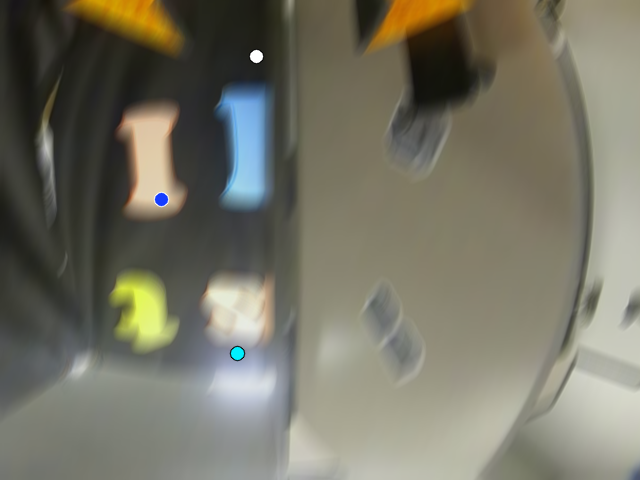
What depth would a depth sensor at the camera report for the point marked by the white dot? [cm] 69.0 centimetres
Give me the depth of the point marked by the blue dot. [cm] 81.0 centimetres
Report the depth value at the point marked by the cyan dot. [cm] 97.4 centimetres
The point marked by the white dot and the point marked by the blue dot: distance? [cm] 49.1 centimetres
